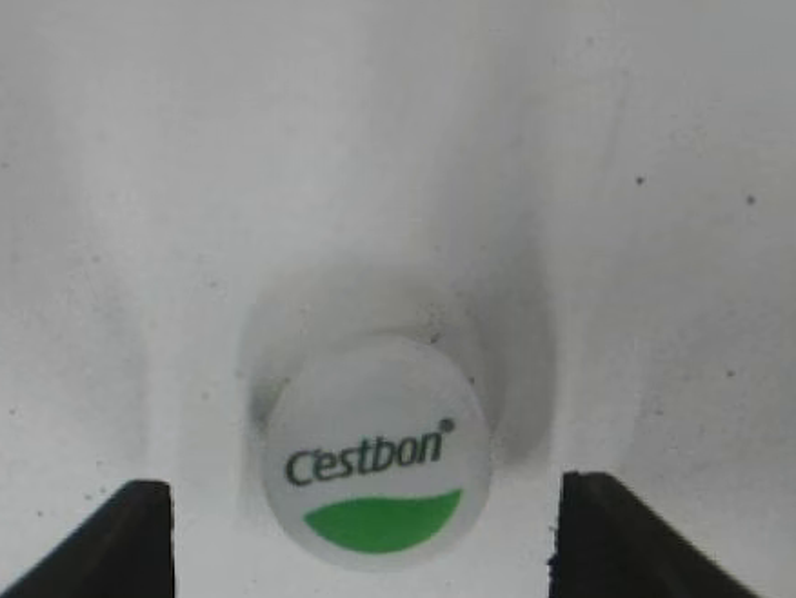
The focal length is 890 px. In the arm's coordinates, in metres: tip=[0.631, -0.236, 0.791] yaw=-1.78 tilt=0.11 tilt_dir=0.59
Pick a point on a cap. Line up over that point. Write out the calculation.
Cap: at (375, 451)
Where the gripper would land: (368, 544)
Offset right in the picture: about 0.001 m
Offset up in the picture: about 0.015 m
Picture right, in the arm's axes = (cos(yaw), sin(yaw)) = (cos(-1.78), sin(-1.78)) = (-0.208, -0.978)
Picture up, in the arm's axes = (-sin(yaw), cos(yaw)) = (0.978, -0.208)
Move = offset right * picture right + offset up * picture up = 0.001 * (-0.208, -0.978) + 0.015 * (0.978, -0.208) = (0.014, -0.004) m
Goal = tip + move = (0.631, -0.236) + (0.014, -0.004) = (0.645, -0.240) m
Distance to move = sqrt(0.014^2 + (-0.004)^2) = 0.015 m
Already lined up (within 0.02 m)? 0.015 < 0.02, so yes
